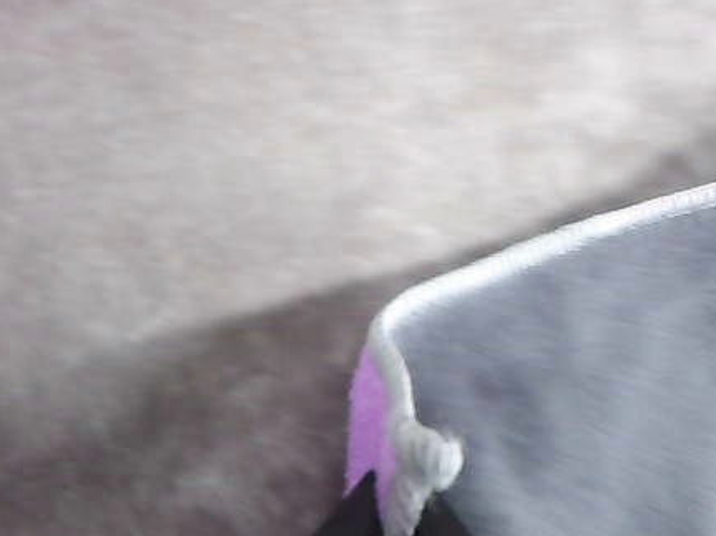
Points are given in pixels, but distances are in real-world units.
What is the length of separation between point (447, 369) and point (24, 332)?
86mm

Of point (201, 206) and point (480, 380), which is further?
point (480, 380)

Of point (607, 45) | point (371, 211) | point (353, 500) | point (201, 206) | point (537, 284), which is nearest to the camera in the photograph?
point (353, 500)

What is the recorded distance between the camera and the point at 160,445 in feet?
0.410

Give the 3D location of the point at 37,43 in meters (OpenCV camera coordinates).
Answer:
(-0.052, -0.036, 0.129)

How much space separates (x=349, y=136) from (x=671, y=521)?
0.430 feet

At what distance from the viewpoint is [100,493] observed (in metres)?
0.118

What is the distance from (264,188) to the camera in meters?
0.148

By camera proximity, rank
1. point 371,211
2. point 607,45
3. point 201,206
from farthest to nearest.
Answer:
1. point 607,45
2. point 371,211
3. point 201,206

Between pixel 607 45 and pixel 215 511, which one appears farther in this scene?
pixel 607 45

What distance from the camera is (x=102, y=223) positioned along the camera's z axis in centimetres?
12.8

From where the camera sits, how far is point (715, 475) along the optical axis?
20.8 centimetres

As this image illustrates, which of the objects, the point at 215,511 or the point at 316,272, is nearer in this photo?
the point at 215,511

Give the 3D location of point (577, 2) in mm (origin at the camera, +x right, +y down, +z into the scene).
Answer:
(63, -77, 222)

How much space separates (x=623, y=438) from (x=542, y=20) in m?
0.115

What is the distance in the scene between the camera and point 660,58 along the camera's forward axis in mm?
242

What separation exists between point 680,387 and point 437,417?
0.287 ft

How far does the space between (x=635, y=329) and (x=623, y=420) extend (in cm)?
2.6

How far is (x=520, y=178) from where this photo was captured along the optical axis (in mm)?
192

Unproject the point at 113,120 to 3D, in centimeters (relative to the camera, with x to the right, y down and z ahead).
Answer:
(-4.2, -2.5, 13.4)

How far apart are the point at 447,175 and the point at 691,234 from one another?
9.1cm

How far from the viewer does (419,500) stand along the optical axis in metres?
0.108

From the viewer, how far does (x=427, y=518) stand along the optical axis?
4.01 inches
